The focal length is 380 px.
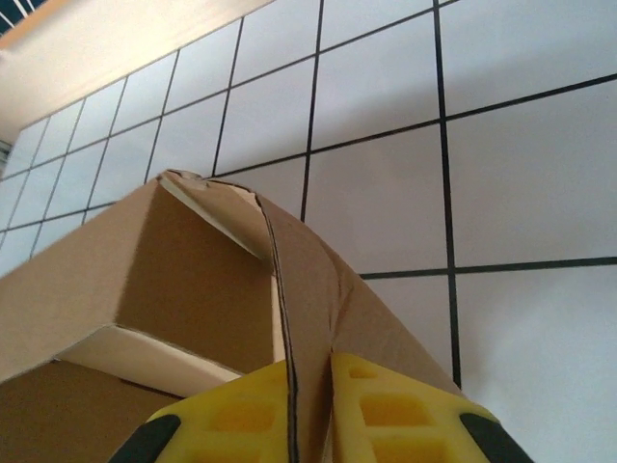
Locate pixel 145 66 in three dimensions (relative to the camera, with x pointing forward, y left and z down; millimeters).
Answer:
(492, 212, -220)

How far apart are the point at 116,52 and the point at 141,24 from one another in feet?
0.222

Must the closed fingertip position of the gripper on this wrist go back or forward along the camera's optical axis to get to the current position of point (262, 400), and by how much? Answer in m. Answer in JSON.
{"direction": "back", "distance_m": 0.023}

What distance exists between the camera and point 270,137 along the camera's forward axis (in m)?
0.320

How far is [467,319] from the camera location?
0.643 ft

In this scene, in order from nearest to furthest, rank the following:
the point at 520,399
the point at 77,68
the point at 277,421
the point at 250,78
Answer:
the point at 277,421 < the point at 520,399 < the point at 250,78 < the point at 77,68

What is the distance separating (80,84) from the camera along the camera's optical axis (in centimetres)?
53.3

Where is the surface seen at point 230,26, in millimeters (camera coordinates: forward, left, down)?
(416, 85, -230)

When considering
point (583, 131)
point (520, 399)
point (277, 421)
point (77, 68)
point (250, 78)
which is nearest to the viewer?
point (277, 421)

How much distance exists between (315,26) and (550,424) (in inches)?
13.29

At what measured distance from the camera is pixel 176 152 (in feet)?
1.262

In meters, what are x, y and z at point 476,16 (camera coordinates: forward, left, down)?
(0.257, -0.115, -0.149)

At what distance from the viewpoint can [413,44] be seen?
0.277 m

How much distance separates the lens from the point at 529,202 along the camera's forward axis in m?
0.200

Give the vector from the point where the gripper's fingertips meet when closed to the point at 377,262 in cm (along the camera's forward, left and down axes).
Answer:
(13.9, -4.0, -1.8)

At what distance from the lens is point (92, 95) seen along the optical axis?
548 mm

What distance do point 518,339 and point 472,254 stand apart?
0.048 m

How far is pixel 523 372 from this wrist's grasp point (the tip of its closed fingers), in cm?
13.2

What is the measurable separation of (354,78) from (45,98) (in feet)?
1.704

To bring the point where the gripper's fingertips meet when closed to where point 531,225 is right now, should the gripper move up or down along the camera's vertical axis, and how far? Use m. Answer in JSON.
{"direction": "up", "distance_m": 0.040}

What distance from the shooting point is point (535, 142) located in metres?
0.209

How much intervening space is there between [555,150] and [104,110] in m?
0.523

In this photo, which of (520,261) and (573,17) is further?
(573,17)

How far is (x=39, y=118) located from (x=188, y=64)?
358 mm

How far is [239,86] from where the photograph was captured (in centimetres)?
36.8

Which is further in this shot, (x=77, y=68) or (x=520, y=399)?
(x=77, y=68)

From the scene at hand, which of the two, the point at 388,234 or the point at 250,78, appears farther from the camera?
the point at 250,78
